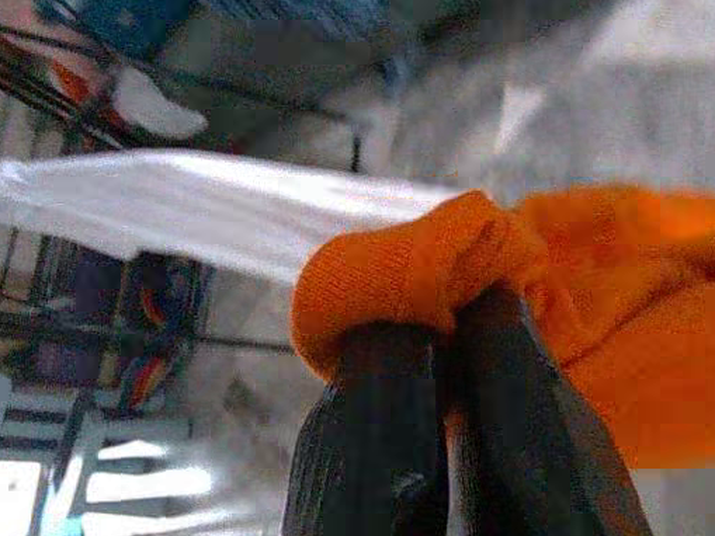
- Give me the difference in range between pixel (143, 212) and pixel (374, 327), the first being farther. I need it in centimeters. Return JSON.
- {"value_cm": 47.3}
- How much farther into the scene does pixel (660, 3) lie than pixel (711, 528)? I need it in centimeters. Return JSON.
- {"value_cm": 18.6}
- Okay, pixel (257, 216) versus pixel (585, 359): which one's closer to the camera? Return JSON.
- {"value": "pixel (585, 359)"}
